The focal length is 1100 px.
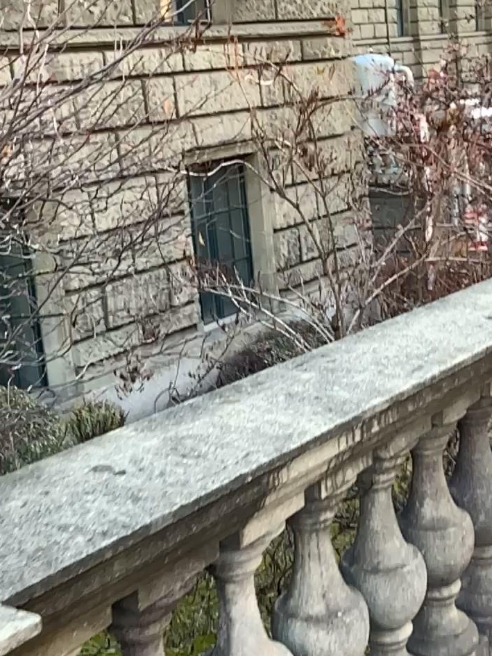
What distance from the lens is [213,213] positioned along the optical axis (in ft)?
14.9

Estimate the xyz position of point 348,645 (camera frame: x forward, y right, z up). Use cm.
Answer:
(238, 22, -68)

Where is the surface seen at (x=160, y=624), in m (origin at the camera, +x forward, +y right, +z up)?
(1.89, -0.14, -0.50)

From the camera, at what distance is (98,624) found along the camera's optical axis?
164 cm

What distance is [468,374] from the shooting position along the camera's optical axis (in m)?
2.46

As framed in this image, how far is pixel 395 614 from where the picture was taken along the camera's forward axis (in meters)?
2.48

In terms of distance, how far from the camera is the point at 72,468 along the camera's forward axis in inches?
69.1

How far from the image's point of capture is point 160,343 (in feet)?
8.80

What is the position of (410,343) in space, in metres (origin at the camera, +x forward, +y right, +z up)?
(2.39, 0.36, -0.03)

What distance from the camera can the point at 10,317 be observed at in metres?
2.23

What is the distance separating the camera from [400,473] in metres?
2.43

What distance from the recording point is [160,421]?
197 cm
